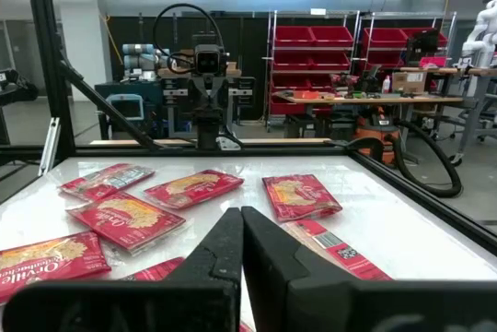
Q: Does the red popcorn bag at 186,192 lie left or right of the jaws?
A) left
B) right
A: A
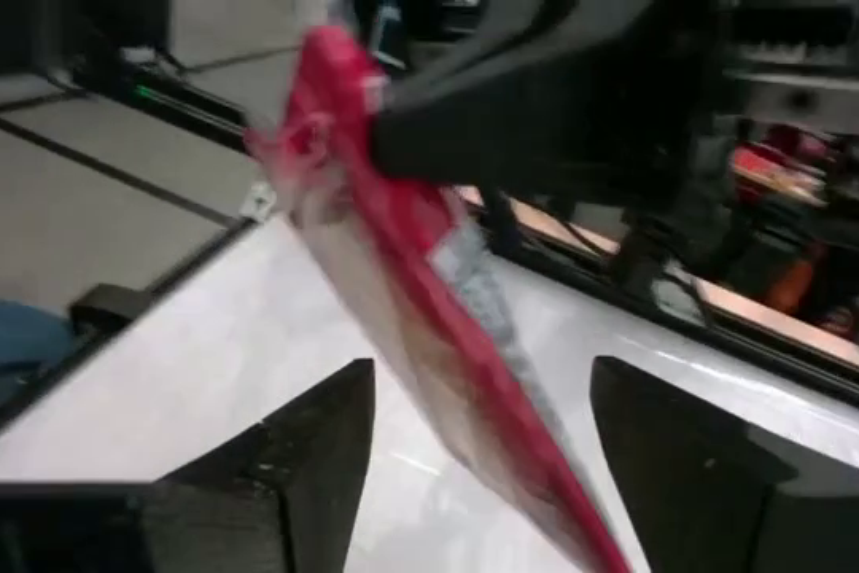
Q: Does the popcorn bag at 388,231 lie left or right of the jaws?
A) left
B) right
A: A
